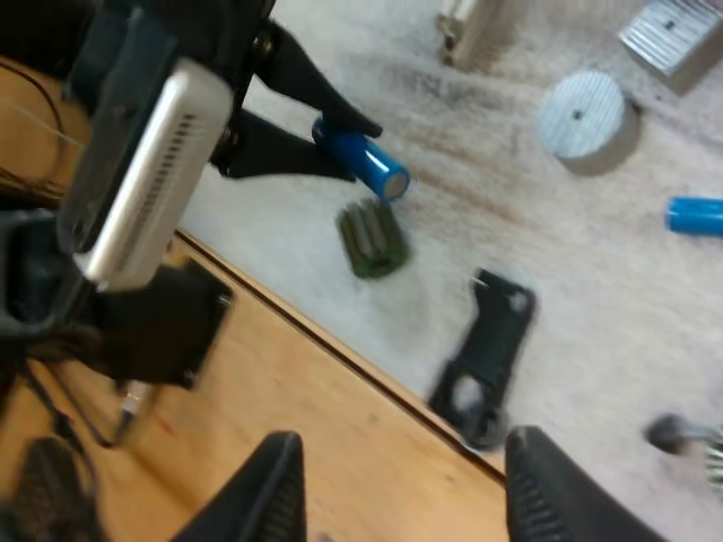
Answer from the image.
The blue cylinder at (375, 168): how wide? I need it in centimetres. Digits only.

1.7

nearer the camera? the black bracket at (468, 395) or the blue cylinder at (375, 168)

blue cylinder

